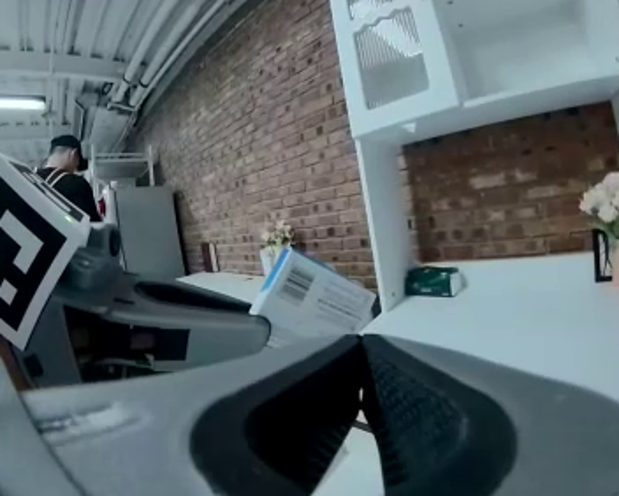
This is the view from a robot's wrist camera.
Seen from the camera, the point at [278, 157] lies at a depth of 136 centimeters.
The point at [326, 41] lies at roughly 100 centimeters from the camera.
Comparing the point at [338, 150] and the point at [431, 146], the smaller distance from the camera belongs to the point at [431, 146].
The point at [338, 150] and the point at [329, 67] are 40 centimeters apart.
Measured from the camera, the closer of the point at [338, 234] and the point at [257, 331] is the point at [257, 331].
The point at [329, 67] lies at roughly 103 centimeters from the camera.
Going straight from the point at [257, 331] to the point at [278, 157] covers 131 centimeters.
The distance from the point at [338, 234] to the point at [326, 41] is 92 centimeters.
